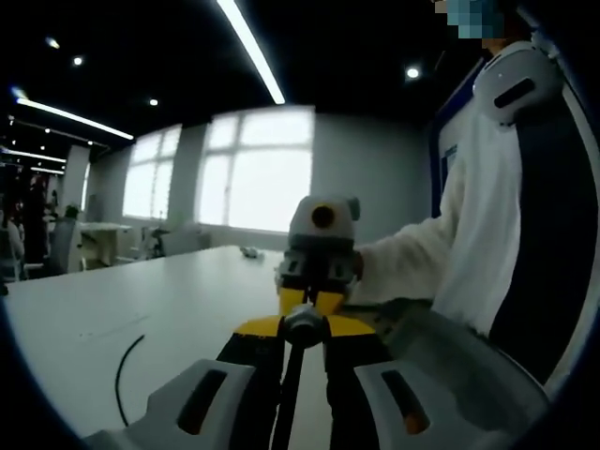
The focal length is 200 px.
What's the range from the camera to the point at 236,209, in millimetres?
2579 millimetres

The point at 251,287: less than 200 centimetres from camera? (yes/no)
yes

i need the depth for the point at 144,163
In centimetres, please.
277.4 centimetres

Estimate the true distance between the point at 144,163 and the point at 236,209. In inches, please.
92.7 inches

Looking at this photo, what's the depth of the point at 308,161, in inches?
95.9 inches

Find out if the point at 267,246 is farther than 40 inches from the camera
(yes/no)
yes

